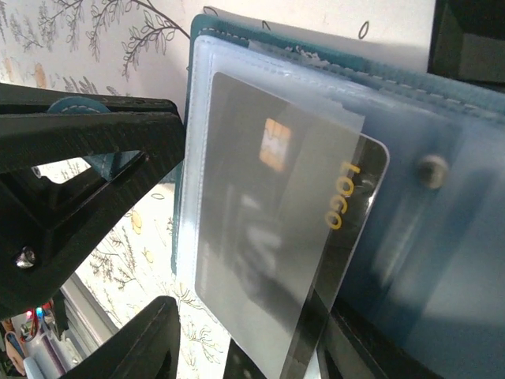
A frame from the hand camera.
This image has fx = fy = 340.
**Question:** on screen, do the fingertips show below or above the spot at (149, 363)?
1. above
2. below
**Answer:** 1

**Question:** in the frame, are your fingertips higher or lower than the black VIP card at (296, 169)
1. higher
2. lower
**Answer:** 2

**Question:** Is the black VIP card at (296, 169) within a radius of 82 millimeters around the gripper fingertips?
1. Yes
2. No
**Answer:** 1

